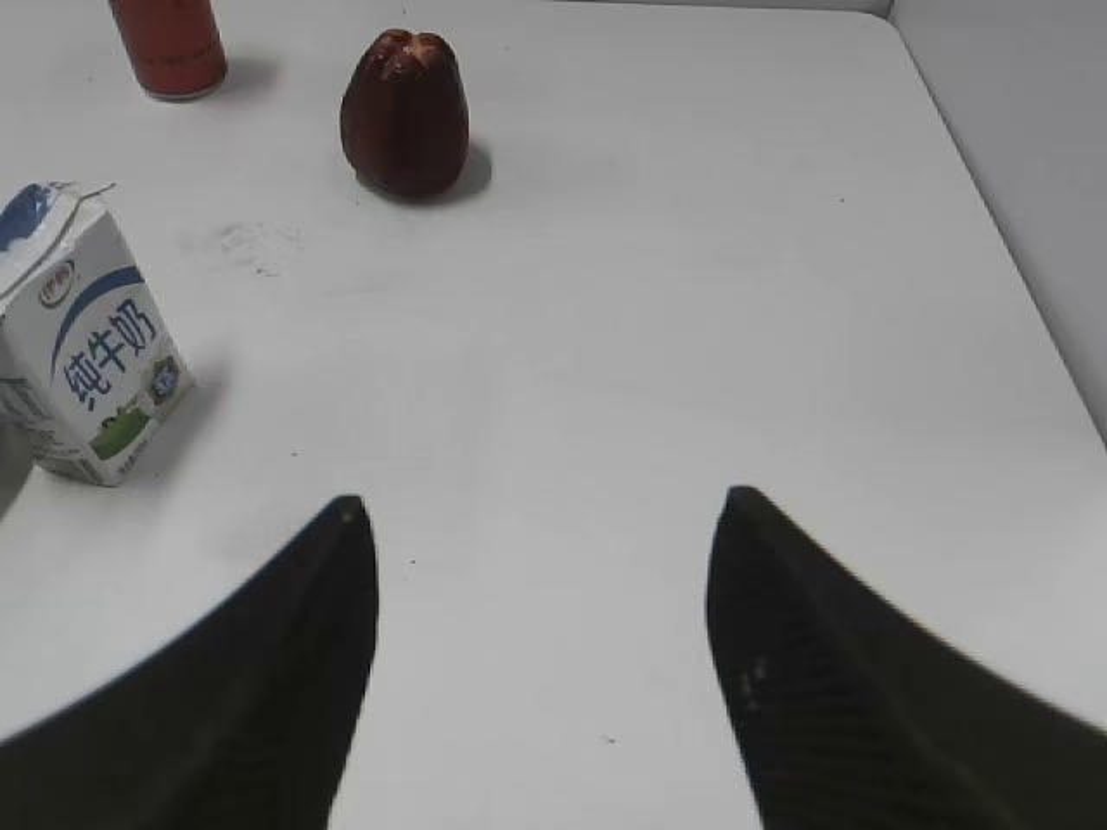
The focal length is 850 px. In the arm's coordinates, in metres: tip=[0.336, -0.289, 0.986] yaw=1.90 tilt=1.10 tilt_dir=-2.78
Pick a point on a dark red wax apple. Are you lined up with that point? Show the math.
Dark red wax apple: pixel (405, 113)
Where the gripper would land if lowered straight down: (576, 826)
Error right in the image: about -0.070 m
Error up in the image: about 0.288 m
Image right, in the arm's axes = (cos(yaw), sin(yaw)) = (cos(1.90), sin(1.90)) = (-0.323, 0.946)
Image up, in the arm's axes = (-sin(yaw), cos(yaw)) = (-0.946, -0.323)
Move = error right * image right + error up * image up = -0.070 * (-0.323, 0.946) + 0.288 * (-0.946, -0.323) = (-0.250, -0.159) m
Goal = tip + move = (0.336, -0.289) + (-0.250, -0.159) = (0.086, -0.448) m
Length of the move = sqrt((-0.250)^2 + (-0.159)^2) = 0.296 m
Lined up (within 0.02 m)? 0.296 >= 0.02, so no
